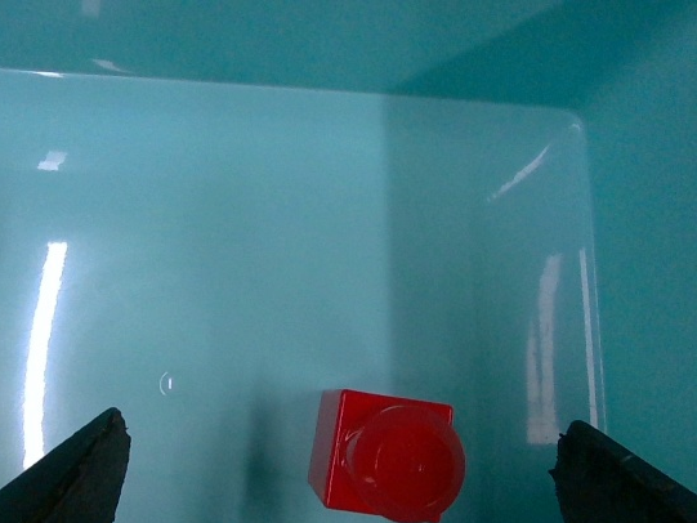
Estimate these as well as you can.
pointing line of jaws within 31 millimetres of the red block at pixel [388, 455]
Yes.
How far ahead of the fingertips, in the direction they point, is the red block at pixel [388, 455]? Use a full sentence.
The remaining forward travel before the fingers are even with the red block at pixel [388, 455] is 11 millimetres.
